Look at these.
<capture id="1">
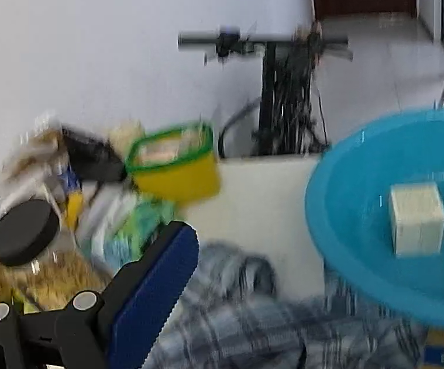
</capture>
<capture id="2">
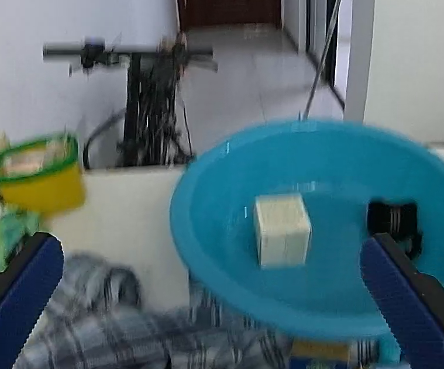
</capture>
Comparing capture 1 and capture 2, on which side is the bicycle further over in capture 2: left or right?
left
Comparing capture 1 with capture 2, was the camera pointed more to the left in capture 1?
yes
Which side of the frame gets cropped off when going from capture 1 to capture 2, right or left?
left
